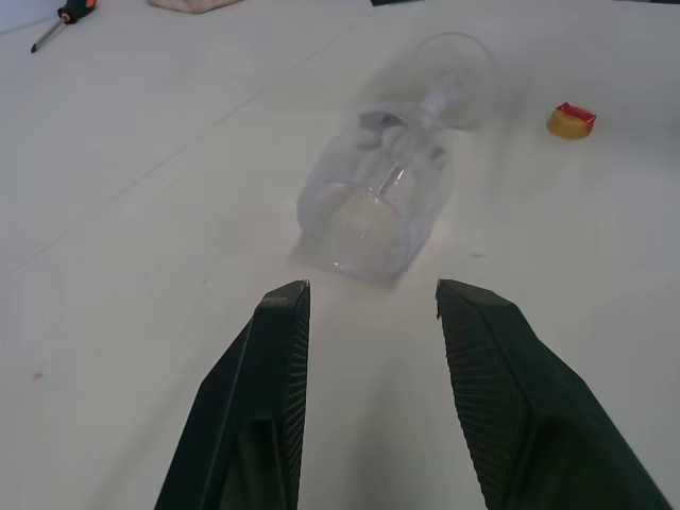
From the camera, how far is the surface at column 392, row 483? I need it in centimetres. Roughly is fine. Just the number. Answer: 12
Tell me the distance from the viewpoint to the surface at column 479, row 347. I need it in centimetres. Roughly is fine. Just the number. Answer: 7
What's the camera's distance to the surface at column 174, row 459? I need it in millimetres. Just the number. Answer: 60
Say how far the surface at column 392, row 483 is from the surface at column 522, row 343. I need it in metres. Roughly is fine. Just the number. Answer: 0.07
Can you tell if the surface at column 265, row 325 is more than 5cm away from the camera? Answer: yes
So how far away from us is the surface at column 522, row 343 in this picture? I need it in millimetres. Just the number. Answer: 68
